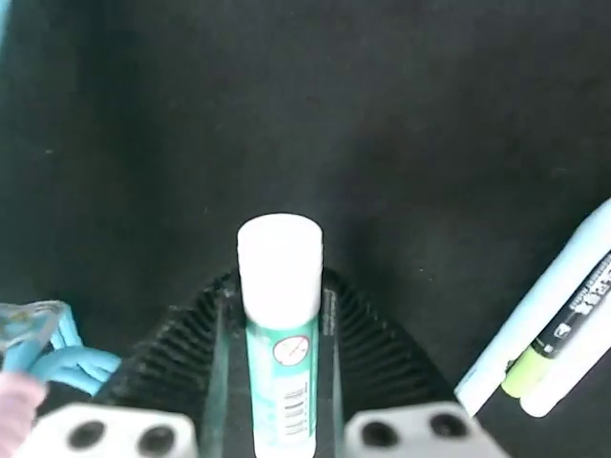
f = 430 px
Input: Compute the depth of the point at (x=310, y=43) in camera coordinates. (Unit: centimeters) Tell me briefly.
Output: Approximately 11.9 centimetres.
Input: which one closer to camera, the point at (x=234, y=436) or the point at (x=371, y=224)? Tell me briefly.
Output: The point at (x=371, y=224) is nearer the lens.
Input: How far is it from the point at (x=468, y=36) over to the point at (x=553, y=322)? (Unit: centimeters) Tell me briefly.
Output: About 10.5 centimetres.
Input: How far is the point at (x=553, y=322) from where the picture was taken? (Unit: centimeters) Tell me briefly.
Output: Its depth is about 15.6 centimetres.
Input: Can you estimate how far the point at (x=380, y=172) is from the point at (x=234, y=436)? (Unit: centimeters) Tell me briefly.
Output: That's roughly 15.3 centimetres.
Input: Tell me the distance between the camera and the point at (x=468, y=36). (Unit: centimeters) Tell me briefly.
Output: Estimated at 11.5 centimetres.
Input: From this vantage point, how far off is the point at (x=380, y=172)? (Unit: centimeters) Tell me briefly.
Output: Approximately 13.8 centimetres.
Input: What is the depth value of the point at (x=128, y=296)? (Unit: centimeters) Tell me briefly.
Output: Looks like 17.0 centimetres.
